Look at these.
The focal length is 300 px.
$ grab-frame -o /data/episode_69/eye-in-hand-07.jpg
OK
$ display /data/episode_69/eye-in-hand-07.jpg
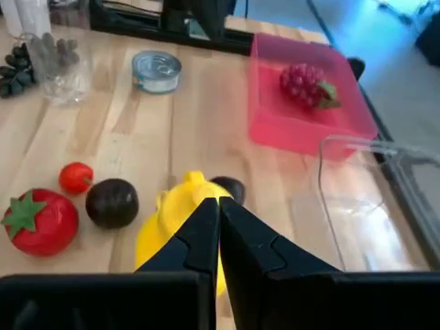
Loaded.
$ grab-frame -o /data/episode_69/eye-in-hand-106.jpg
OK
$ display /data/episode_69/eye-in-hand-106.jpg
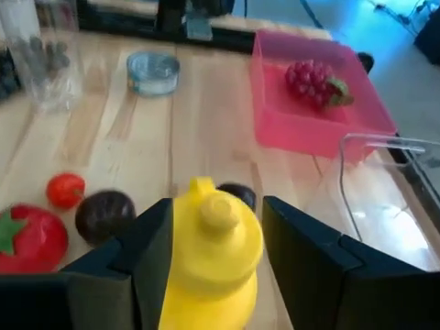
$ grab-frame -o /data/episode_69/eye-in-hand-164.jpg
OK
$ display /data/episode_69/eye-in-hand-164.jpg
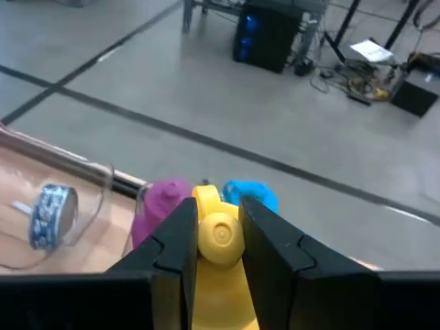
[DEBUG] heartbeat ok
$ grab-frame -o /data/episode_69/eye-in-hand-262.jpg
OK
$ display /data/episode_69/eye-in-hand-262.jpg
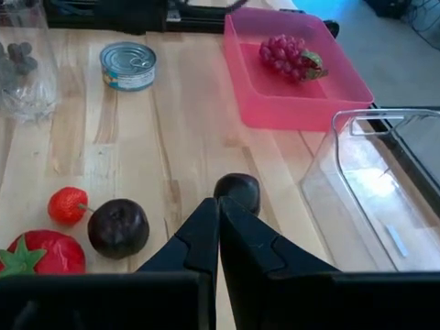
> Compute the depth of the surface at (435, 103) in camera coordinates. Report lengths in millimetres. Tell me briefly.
Close to 2256 millimetres.
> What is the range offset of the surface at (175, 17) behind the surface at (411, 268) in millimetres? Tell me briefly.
The surface at (175, 17) is 207 millimetres farther back.
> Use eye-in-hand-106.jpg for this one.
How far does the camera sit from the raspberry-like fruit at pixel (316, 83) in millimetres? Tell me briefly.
Depth: 510 millimetres.
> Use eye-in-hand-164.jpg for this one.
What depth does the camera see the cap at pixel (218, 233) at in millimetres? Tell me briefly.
About 96 millimetres.
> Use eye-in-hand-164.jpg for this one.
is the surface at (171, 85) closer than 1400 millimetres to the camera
no
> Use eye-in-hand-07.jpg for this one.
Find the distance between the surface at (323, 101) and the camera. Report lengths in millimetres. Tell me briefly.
It's 533 millimetres away.
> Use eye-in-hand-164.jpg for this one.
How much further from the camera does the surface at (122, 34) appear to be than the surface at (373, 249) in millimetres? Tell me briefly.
Around 1096 millimetres deeper.
